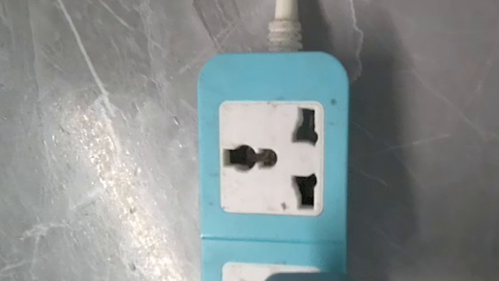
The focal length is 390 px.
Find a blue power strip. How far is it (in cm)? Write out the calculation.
Location: (255, 239)
Edge pixels: (201, 235), (346, 232)
Apparent size = √((346 - 201)² + (235 - 232)²) = 145 px
True size ≈ 4.7 cm
Distance from the camera = focal length · true size / apparent size = 390 · 4.7 / 145 = 12.6 cm
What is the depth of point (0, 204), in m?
0.175
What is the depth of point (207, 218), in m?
0.128
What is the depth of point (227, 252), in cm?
12.9
